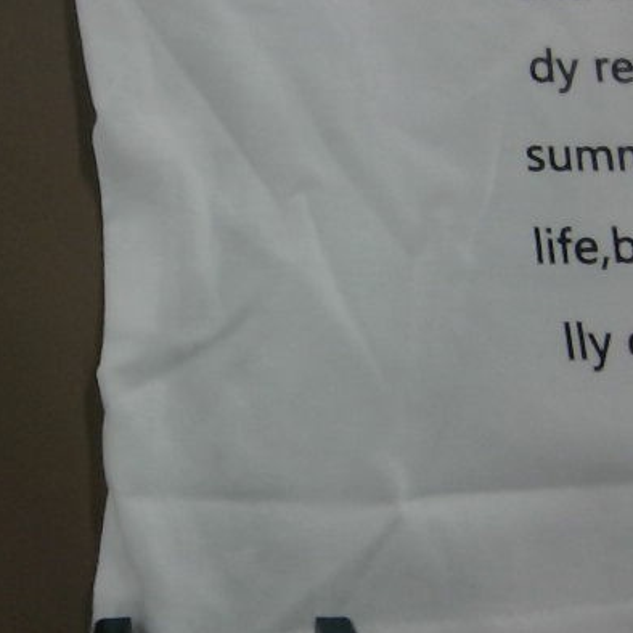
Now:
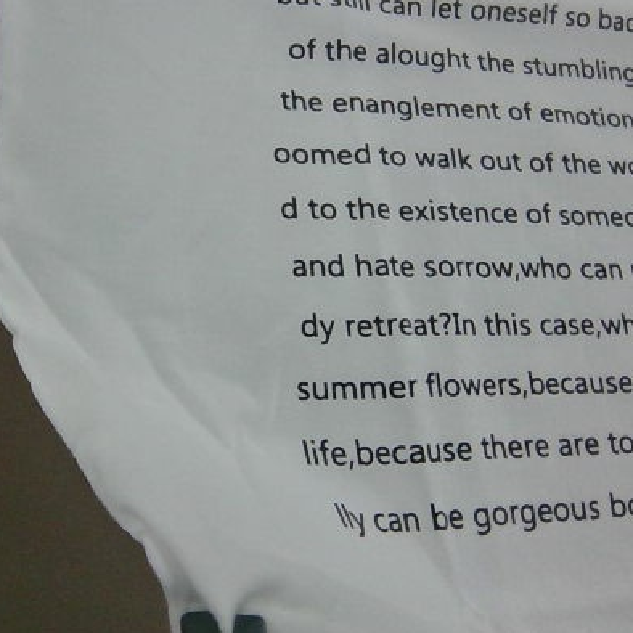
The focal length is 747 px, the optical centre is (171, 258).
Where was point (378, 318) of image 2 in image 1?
out of view
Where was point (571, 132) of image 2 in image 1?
out of view
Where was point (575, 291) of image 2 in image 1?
out of view
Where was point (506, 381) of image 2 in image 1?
out of view
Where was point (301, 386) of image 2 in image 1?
[532, 151]
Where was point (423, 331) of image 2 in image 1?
out of view
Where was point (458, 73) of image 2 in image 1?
out of view
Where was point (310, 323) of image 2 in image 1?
[544, 62]
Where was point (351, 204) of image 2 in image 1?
out of view
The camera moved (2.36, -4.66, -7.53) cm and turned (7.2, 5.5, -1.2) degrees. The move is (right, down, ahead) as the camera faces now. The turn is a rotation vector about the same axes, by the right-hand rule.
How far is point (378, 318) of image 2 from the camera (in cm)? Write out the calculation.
Match in image 1: out of view, so can't triangulate
Estimated depth ≈ 27.7 cm
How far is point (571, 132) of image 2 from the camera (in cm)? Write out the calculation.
Match in image 1: out of view, so can't triangulate
Estimated depth ≈ 31.7 cm
